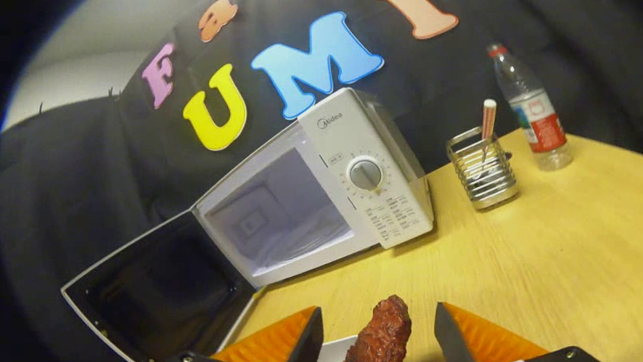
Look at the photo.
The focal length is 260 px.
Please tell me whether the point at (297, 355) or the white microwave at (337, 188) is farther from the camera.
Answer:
the white microwave at (337, 188)
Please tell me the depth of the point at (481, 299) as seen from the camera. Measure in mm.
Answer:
168 millimetres
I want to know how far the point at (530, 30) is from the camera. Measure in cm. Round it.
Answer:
46 centimetres
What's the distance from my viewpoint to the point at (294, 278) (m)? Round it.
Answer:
0.45 metres
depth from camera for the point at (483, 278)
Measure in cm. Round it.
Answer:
19 centimetres
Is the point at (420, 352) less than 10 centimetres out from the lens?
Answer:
no
